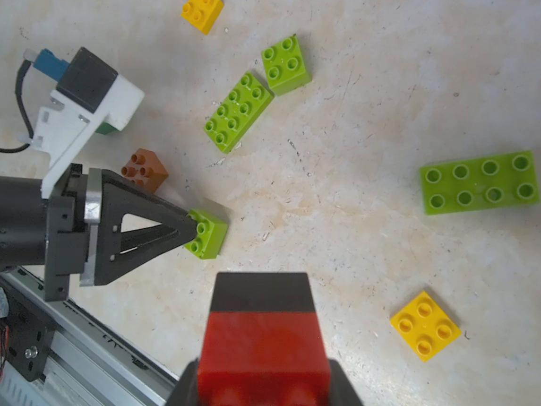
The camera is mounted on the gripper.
Query: Determine whether the long studded lime brick at (x=493, y=181) is narrower than 0.59in.
A: No
B: Yes
Result: A
Query: Range to the long studded lime brick at (x=493, y=181)?
A: 7.9in
B: 81.9in
C: 17.2in
D: 37.5in
Result: A
